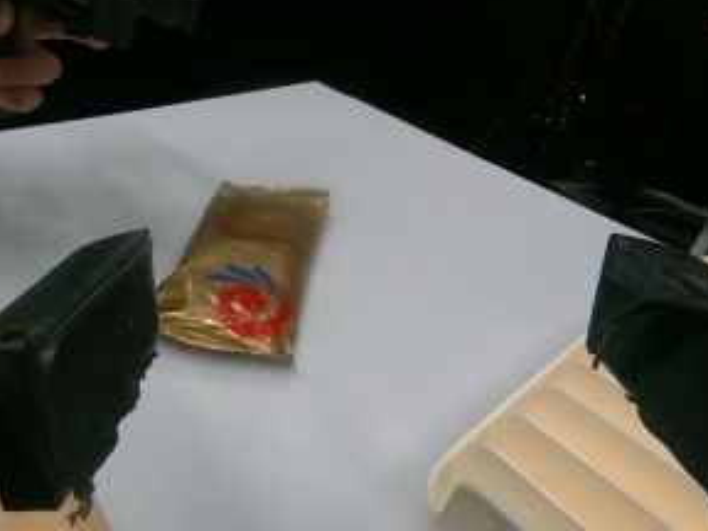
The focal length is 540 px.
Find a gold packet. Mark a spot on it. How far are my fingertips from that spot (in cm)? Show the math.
Where the fingertips would meet: at (360, 266), depth ≈ 11.2 cm
Gold packet: at (229, 291), depth ≈ 33.1 cm
Forward = object depth − fingertip depth = 33.1 − 11.2 = 21.9 cm
Right of the fingertips ≈ -6.4 cm
Down from the fingertips ≈ 2.8 cm
Distance = √(forward² + right² + down²) = √(21.9² + (-6.4)² + 2.8²) = 23.0 cm
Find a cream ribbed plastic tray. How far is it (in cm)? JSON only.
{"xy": [559, 465], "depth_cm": 21.0}
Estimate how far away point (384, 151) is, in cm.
59.2
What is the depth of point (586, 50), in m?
1.75
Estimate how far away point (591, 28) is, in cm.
172.3
